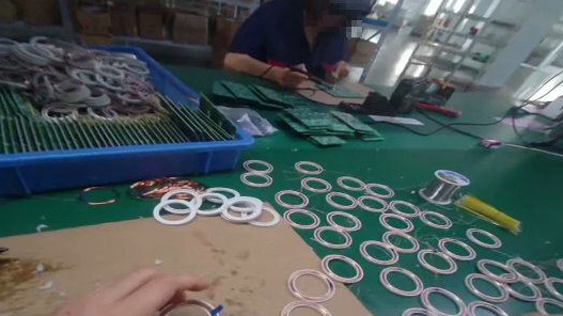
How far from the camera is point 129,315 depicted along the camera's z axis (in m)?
0.162

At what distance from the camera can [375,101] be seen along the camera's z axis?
106.0 centimetres

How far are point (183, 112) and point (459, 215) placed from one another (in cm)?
49.8

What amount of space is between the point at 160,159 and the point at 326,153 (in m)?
0.348

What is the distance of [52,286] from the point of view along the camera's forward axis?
0.264m

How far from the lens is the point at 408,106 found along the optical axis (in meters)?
1.157

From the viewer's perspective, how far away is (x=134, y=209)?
40.4 centimetres

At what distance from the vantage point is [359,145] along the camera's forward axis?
2.566 ft

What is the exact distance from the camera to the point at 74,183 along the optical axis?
412 millimetres

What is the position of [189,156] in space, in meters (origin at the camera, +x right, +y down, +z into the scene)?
(-0.130, 0.001, 0.483)

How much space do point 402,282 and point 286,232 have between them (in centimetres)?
15.7

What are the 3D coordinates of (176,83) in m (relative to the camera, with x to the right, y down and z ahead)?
(-0.207, -0.183, 0.710)

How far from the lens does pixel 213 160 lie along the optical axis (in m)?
0.509

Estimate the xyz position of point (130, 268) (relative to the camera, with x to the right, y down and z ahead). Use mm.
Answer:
(-149, 143, 299)

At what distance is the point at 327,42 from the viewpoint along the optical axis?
138.6 centimetres
